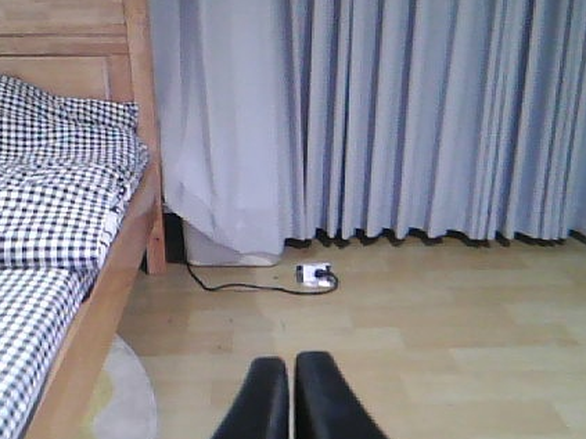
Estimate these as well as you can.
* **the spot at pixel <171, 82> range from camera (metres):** 2.20
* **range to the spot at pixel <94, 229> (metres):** 1.30
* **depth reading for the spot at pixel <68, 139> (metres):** 1.86
